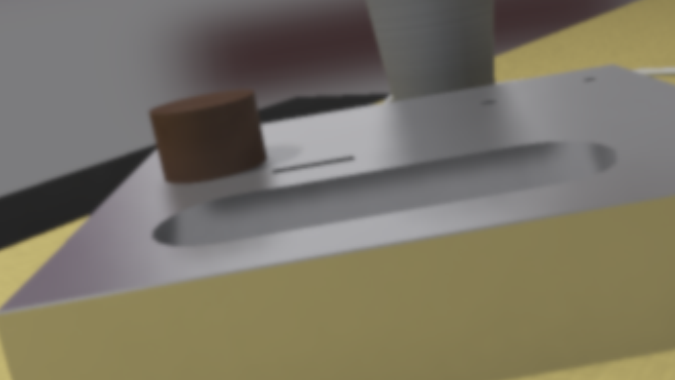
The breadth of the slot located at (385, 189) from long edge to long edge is 46 mm.
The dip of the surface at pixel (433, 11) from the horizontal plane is 84 degrees.
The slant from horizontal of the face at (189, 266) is 0 degrees.
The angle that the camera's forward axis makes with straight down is 74 degrees.
